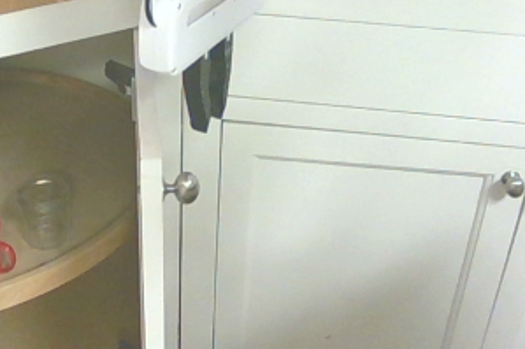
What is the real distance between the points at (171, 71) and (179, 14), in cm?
4.9
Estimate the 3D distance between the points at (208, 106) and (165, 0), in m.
0.153
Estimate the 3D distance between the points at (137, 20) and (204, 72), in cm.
10.7
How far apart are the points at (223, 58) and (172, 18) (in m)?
0.132
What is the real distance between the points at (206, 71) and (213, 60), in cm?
3.8
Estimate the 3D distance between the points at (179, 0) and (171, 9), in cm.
1.3
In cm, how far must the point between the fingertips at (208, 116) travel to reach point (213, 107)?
1.4
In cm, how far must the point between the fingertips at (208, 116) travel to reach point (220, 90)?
3.1
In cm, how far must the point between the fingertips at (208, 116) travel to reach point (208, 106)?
3.4
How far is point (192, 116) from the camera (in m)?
0.696
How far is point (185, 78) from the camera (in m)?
0.665
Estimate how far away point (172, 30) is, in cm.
57.0
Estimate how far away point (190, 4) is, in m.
0.586
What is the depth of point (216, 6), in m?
0.630
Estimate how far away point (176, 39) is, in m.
0.579
